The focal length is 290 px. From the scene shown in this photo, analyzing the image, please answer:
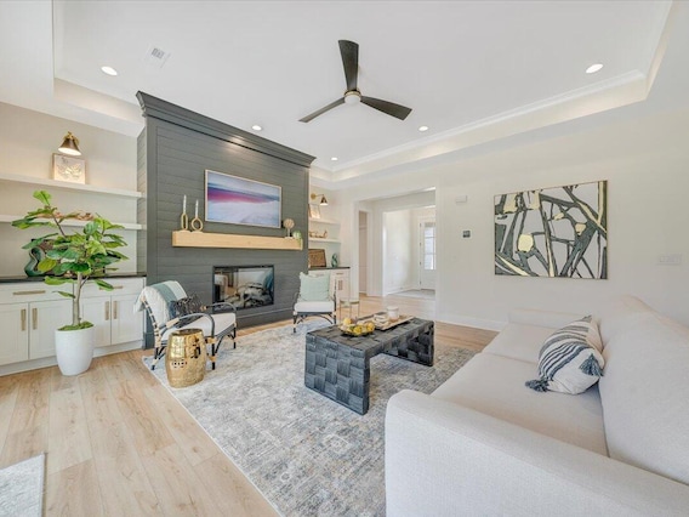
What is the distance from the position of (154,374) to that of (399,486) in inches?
103

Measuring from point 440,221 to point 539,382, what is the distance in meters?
3.66

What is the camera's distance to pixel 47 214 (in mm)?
2502

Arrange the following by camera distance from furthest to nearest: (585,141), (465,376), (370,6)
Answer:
(585,141)
(370,6)
(465,376)

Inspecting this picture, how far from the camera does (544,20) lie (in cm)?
223

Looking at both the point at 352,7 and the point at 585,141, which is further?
the point at 585,141

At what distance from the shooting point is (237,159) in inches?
168

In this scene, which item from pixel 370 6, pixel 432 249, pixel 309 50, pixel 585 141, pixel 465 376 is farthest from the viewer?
pixel 432 249

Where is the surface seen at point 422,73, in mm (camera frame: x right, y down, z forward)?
(773, -1841, 2864)

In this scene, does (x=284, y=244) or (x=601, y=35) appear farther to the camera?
(x=284, y=244)

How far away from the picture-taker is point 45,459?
5.09 ft

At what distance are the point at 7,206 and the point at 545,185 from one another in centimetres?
630

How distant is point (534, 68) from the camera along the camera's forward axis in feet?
9.15

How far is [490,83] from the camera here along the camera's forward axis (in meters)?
3.02

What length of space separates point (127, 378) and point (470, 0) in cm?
410

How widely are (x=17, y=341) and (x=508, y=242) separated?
568 centimetres

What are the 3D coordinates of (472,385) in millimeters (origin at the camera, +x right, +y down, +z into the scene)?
(675, 670, 1531)

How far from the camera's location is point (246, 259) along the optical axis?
4433 millimetres

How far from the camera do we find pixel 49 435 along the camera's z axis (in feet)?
5.76

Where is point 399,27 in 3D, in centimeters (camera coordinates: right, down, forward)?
(43, -183, 228)

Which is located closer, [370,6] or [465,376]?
[465,376]

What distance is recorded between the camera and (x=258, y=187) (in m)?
4.53

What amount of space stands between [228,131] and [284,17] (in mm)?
2225
